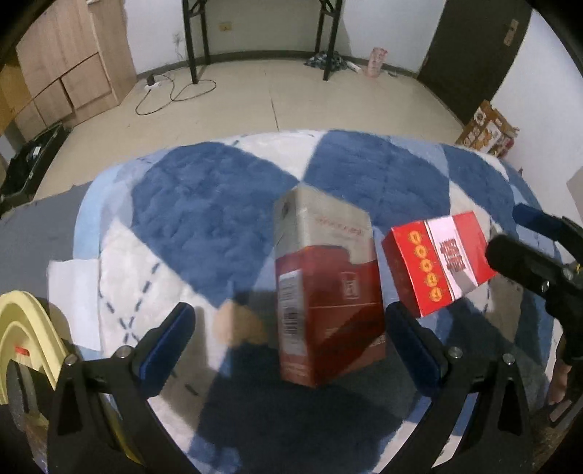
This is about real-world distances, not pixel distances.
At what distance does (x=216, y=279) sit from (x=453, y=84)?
7.171ft

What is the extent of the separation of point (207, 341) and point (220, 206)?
8.5cm

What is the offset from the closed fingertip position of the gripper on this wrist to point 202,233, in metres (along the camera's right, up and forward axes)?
(-0.055, 0.039, 0.004)

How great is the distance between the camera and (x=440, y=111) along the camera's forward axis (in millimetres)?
1275

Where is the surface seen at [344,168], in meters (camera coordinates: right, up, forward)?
(0.043, 0.056, 0.166)

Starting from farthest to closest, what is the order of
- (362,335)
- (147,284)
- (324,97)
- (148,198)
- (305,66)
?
(305,66)
(324,97)
(148,198)
(147,284)
(362,335)

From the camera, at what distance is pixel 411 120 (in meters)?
1.113

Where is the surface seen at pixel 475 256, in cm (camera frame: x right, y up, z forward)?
(13.2, -1.2, 11.9)

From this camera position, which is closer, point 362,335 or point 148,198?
point 362,335

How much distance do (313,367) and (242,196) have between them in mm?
113

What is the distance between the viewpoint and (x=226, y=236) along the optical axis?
0.443 feet

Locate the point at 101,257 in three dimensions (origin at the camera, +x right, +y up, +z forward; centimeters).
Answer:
(-13.6, -1.3, 11.9)

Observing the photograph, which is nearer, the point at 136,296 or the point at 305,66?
the point at 136,296

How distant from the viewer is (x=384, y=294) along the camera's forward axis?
0.129m

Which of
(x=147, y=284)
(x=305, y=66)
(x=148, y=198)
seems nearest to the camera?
(x=147, y=284)

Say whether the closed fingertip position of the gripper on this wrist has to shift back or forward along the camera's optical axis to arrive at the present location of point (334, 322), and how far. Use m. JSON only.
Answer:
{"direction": "back", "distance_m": 0.041}

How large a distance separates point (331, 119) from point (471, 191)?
978 mm

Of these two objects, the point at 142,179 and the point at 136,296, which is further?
the point at 142,179

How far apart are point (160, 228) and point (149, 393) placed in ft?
0.350

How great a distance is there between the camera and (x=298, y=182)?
0.512ft

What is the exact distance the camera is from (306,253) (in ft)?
0.304

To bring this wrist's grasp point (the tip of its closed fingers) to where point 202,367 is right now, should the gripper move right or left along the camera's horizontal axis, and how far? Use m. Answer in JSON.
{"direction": "left", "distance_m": 0.050}

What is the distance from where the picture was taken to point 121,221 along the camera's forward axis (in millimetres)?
132

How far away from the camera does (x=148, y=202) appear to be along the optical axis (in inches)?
5.52

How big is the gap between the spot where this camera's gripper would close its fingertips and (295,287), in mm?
42

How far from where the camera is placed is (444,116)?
1244 mm

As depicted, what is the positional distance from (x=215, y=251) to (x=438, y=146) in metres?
0.254
